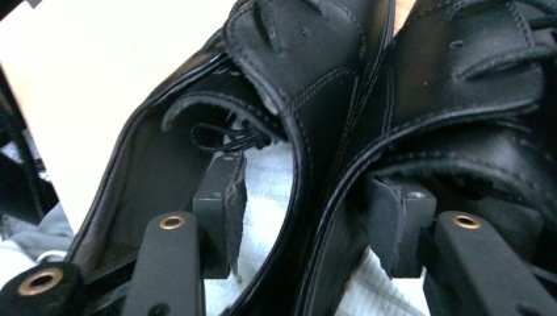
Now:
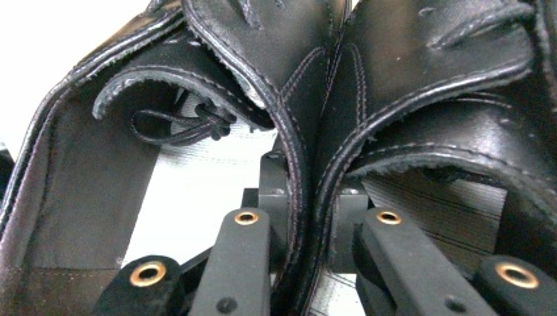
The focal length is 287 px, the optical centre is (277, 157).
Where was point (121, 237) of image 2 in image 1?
hidden
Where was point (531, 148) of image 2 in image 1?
on the gripper
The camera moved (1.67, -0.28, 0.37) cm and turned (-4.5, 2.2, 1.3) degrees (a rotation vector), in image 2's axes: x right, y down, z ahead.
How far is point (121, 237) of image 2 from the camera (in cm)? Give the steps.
In image 1: hidden, so can't triangulate
Depth by eye: about 17.9 cm
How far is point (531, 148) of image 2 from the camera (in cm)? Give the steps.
In image 1: it moves with the camera, so can't triangulate
Depth by eye: about 6.5 cm
